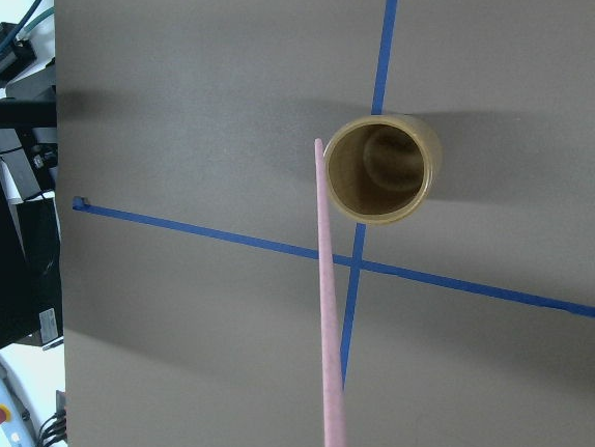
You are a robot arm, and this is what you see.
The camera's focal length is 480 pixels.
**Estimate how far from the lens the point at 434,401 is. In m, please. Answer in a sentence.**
From the lens, the point at 434,401 is about 0.50 metres away.

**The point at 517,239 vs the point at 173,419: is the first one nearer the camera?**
Yes.

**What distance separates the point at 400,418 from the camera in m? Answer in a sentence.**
In this image, the depth of the point at 400,418 is roughly 0.52 metres.

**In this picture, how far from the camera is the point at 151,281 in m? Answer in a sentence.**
The range from the camera to the point at 151,281 is 0.59 metres.

